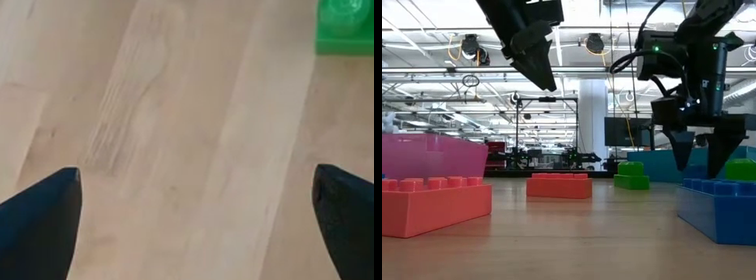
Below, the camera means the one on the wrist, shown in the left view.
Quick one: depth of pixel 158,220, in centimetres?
Approx. 27.8 centimetres.
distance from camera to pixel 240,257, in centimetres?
Approx. 25.9 centimetres.
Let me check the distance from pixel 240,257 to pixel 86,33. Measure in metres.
Approx. 0.202 metres.
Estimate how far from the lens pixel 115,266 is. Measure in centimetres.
Approx. 27.9 centimetres.
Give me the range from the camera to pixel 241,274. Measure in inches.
Approx. 10.1 inches.
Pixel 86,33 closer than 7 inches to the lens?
No.
